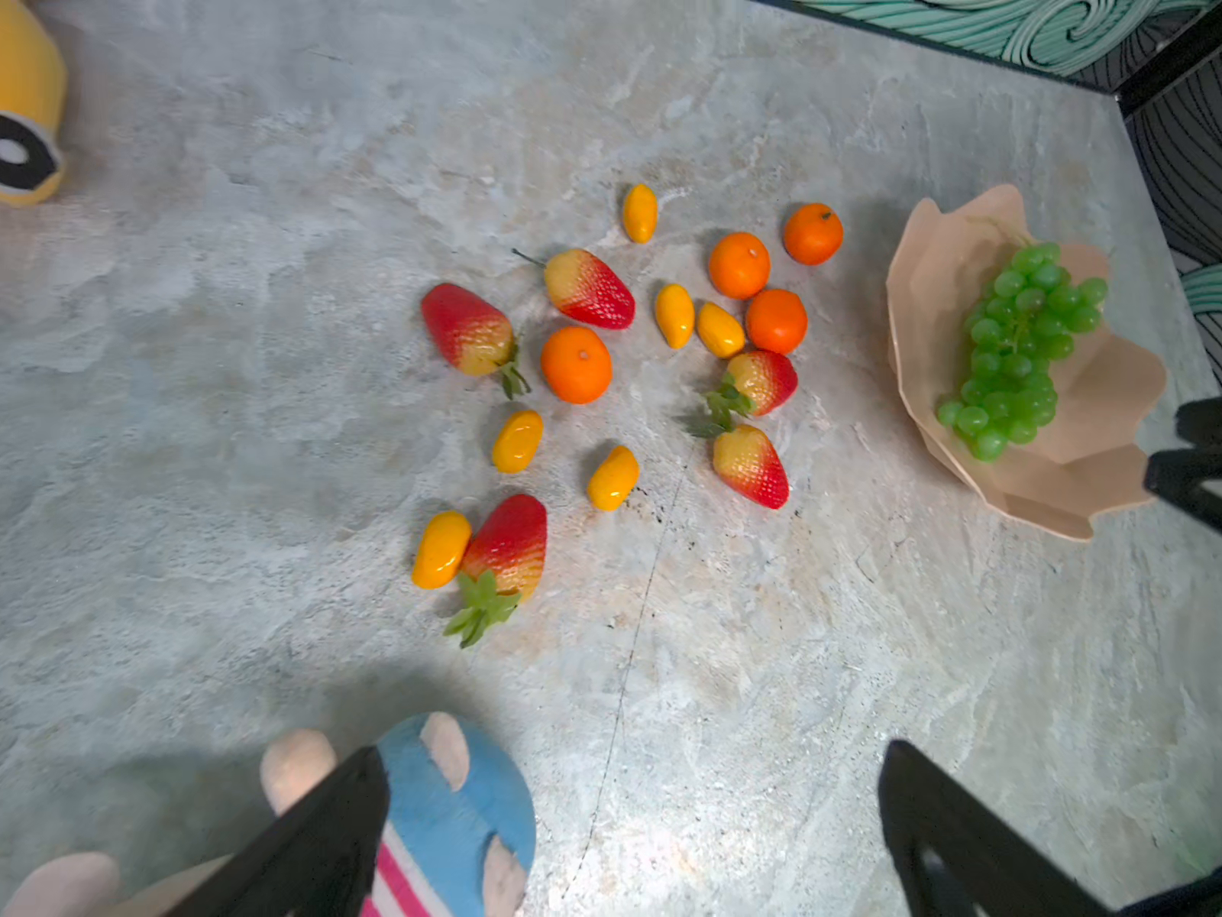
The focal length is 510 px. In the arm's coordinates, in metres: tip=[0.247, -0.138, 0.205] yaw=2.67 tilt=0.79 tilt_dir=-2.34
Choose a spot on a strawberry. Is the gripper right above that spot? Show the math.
Strawberry: at (508, 547)
Going straight down, the gripper lands at: (531, 670)
Error right in the picture ~ -0.017 m
Error up in the picture ~ 0.058 m
Picture right, in the arm's axes = (cos(yaw), sin(yaw)) = (cos(2.67), sin(2.67)) = (-0.891, 0.454)
Picture up, in the arm's axes = (-sin(yaw), cos(yaw)) = (-0.454, -0.891)
Move = error right * picture right + error up * picture up = -0.017 * (-0.891, 0.454) + 0.058 * (-0.454, -0.891) = (-0.011, -0.059) m
Target = tip + move = (0.247, -0.138) + (-0.011, -0.059) = (0.236, -0.197) m
Length of the move = sqrt((-0.011)**2 + (-0.059)**2) = 0.060 m
Lined up (within 0.02 m)? 0.060 >= 0.02, so no
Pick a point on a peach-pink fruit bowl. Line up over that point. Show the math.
Peach-pink fruit bowl: at (936, 319)
Going straight down, the gripper lands at: (531, 670)
Error right in the picture ~ 0.308 m
Error up in the picture ~ 0.244 m
Picture right, in the arm's axes = (cos(yaw), sin(yaw)) = (cos(2.67), sin(2.67)) = (-0.891, 0.454)
Picture up, in the arm's axes = (-sin(yaw), cos(yaw)) = (-0.454, -0.891)
Move = error right * picture right + error up * picture up = 0.308 * (-0.891, 0.454) + 0.244 * (-0.454, -0.891) = (-0.385, -0.078) m
Target = tip + move = (0.247, -0.138) + (-0.385, -0.078) = (-0.138, -0.216) m
Length of the move = sqrt((-0.385)**2 + (-0.078)**2) = 0.393 m
Lined up before moving (within 0.02 m)? 0.393 >= 0.02, so no
